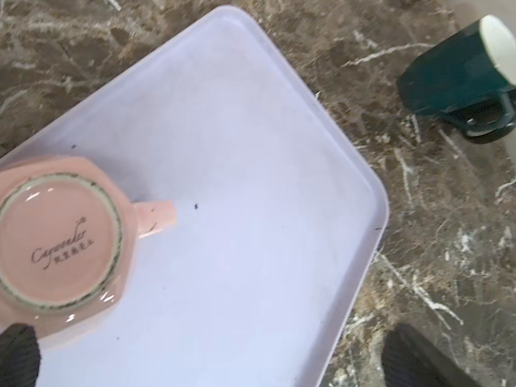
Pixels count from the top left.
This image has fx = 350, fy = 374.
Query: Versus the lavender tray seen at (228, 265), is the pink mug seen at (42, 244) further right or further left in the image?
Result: left
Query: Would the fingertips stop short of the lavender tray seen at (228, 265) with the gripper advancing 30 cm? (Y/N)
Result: N
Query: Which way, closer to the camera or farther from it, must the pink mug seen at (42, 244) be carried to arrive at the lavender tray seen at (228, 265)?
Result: farther
